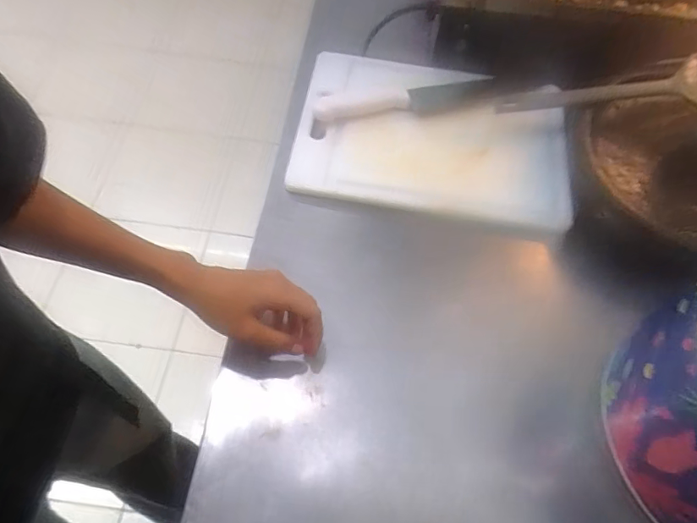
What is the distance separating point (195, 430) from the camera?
1.211 metres

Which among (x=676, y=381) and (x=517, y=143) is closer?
(x=676, y=381)

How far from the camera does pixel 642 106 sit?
0.566 metres

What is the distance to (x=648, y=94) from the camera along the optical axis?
21.98 inches

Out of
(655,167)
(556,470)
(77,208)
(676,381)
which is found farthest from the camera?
(556,470)

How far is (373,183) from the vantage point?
586 mm

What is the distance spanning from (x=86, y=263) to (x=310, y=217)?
256mm

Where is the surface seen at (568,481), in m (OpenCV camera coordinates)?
(0.277, 0.278, 0.603)

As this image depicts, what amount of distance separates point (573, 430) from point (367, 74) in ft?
1.755

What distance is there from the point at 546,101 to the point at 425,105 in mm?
149

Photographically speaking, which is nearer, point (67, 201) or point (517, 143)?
point (67, 201)

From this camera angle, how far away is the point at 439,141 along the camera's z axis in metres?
0.614

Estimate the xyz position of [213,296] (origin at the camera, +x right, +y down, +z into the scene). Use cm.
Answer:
(-11.5, 3.0, 40.7)

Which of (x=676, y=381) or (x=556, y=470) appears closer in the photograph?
(x=676, y=381)

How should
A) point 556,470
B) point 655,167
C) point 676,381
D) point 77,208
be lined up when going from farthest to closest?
point 556,470 > point 655,167 > point 77,208 > point 676,381

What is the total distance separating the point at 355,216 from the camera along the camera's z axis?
0.578m

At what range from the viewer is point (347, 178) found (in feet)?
1.912

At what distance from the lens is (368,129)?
0.616 m

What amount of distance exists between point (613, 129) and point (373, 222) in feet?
1.033

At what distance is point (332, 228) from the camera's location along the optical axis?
0.576 metres

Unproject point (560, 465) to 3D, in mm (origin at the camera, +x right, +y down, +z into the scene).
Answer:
(270, 260, 609)

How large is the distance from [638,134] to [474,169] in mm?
205

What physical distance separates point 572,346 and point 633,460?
19.7 centimetres
